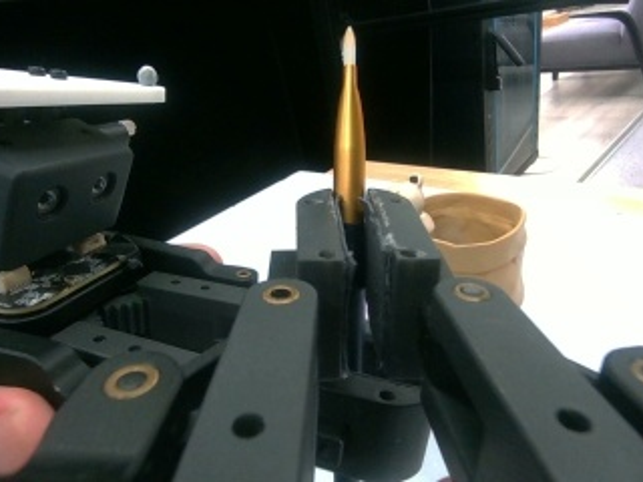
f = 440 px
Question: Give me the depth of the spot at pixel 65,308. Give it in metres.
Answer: 0.12

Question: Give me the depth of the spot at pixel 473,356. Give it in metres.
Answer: 0.06

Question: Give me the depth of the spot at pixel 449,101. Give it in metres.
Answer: 1.46

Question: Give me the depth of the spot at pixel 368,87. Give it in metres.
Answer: 1.43

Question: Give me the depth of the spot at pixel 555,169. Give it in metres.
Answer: 2.06

